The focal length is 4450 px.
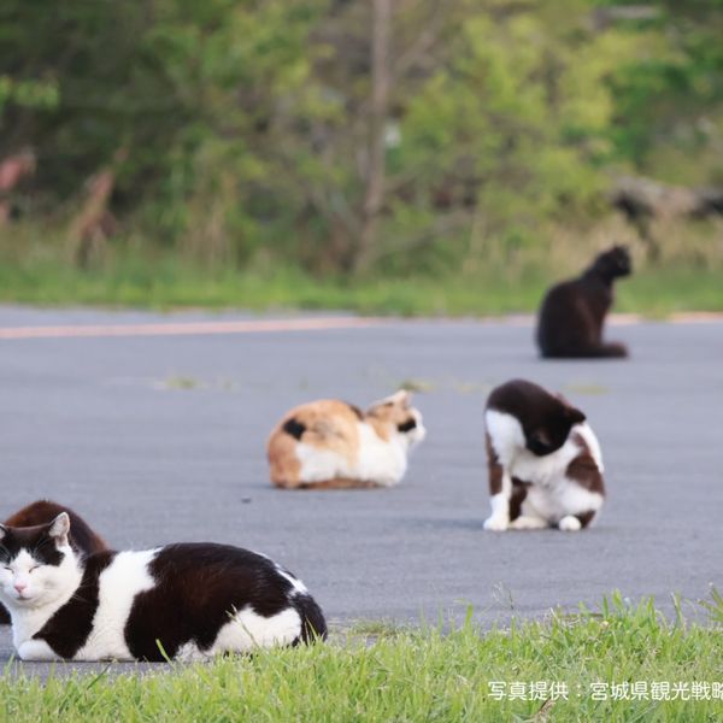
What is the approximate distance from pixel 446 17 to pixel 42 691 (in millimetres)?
67941

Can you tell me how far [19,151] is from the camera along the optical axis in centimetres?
7631

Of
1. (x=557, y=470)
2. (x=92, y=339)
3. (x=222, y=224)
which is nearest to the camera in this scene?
(x=557, y=470)

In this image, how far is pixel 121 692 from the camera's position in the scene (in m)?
12.1

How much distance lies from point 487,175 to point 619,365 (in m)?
36.4

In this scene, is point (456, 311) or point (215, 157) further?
point (215, 157)

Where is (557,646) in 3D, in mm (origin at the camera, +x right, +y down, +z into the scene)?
(594, 864, 13477)

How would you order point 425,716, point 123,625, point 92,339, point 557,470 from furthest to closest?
1. point 92,339
2. point 557,470
3. point 123,625
4. point 425,716

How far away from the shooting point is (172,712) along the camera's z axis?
11539 millimetres

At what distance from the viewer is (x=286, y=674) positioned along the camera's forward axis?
40.8 ft

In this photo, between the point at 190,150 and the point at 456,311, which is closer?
the point at 456,311

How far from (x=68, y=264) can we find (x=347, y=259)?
819 centimetres

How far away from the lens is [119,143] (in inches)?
3017

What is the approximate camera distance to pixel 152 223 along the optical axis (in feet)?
249

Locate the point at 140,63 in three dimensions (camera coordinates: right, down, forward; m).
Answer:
(-3.81, -5.15, 76.69)

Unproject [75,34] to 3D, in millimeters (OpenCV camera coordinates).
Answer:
(-4760, -5442, 73937)

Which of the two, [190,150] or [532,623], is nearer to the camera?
[532,623]

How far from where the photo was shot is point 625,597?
1684 cm

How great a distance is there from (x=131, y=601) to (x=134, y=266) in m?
53.4

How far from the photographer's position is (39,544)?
14.4 m

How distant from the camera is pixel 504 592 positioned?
55.1 feet

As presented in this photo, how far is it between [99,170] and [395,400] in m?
53.5

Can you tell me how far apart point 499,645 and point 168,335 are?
36.2 metres
